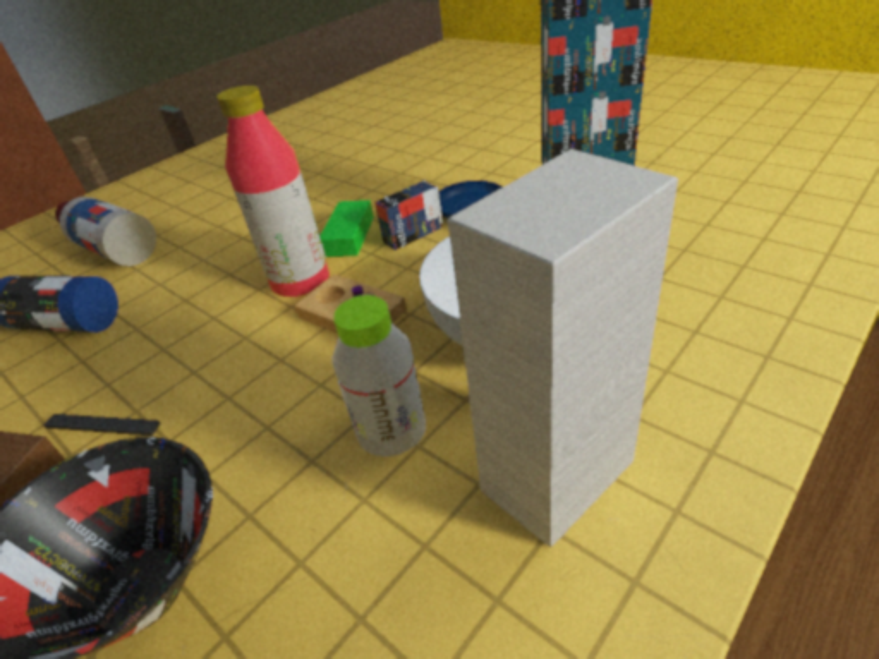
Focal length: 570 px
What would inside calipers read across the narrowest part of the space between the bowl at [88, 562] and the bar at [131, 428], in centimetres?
8

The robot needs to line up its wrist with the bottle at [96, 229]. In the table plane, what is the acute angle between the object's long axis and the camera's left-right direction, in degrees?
36

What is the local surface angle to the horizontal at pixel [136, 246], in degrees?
90

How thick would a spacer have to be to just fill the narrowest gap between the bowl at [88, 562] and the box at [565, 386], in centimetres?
13

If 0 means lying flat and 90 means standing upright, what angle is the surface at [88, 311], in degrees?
90

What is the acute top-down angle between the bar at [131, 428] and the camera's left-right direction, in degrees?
10

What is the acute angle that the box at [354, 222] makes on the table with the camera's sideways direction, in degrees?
83

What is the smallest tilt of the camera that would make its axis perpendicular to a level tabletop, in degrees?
50

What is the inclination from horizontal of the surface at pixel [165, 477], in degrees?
58

